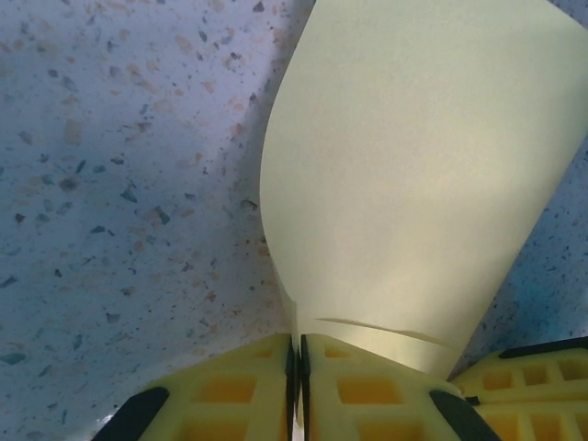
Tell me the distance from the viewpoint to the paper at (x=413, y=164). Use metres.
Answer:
0.113 m.
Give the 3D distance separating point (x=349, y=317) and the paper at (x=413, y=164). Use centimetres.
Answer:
5.2 cm.
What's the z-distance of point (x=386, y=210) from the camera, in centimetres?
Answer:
11.2 cm.
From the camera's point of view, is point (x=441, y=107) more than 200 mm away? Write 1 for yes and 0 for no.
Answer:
0
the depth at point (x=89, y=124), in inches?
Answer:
3.1 in.
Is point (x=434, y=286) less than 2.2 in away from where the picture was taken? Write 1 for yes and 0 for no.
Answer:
0
